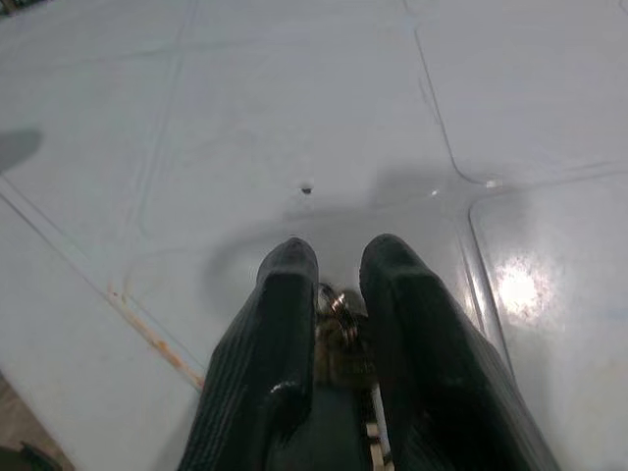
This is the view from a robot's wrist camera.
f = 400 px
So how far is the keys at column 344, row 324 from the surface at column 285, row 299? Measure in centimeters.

Around 4.8 cm.

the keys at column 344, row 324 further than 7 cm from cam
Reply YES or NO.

YES

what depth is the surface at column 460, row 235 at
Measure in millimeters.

Maybe 118 mm.

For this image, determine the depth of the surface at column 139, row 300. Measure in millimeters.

The surface at column 139, row 300 sits about 115 mm away.

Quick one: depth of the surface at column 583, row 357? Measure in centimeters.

About 9.7 cm.

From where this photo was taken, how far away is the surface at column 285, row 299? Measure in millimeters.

Looks like 70 mm.

